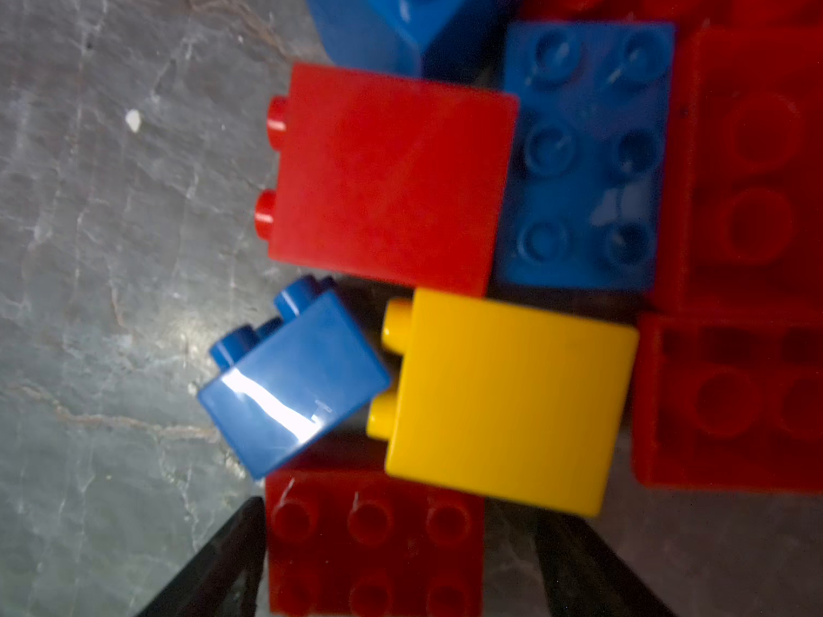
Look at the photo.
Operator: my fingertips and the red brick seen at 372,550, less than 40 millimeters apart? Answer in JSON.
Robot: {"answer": true}
